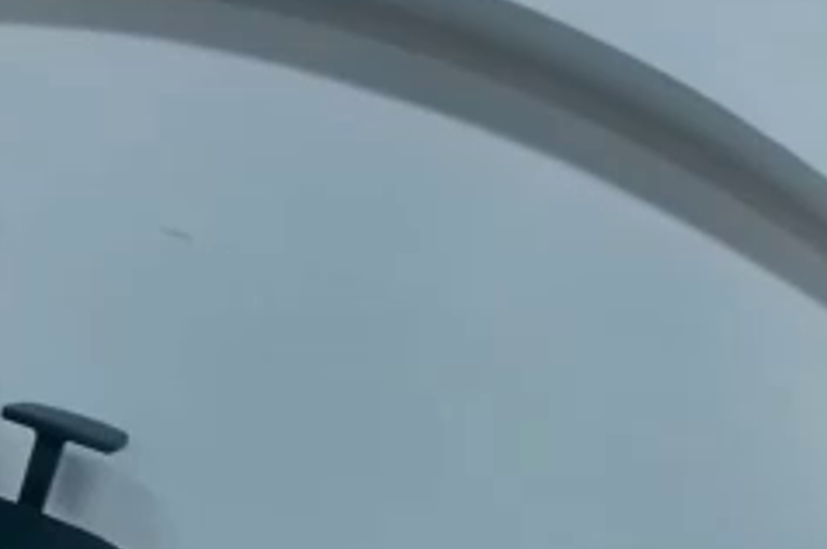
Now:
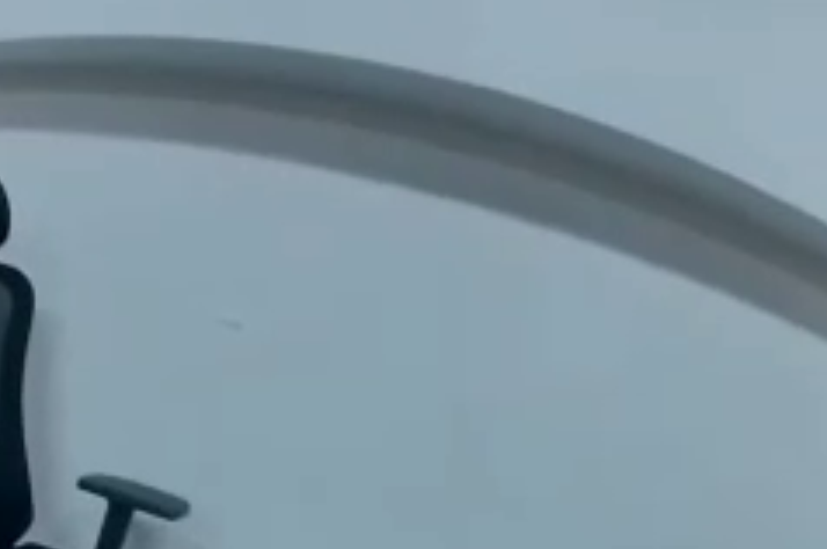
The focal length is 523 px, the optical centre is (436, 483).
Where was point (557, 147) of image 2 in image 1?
[546, 65]
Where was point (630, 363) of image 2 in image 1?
[608, 298]
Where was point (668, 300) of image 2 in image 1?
[650, 236]
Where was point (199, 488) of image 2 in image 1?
[136, 419]
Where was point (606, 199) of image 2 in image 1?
[593, 125]
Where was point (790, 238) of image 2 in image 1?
[775, 184]
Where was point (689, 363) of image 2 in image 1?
[667, 302]
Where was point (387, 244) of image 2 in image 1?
[356, 154]
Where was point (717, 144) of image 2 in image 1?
[716, 77]
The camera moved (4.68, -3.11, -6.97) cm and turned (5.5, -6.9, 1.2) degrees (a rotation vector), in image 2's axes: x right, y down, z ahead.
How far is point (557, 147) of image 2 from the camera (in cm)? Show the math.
In image 1: (546, 65)
Lens distortion: too large to triangulate
Depth by eye ≈ 89.4 cm
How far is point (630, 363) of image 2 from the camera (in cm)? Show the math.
In image 1: (608, 298)
Lens distortion: too large to triangulate
Depth by eye ≈ 99.7 cm
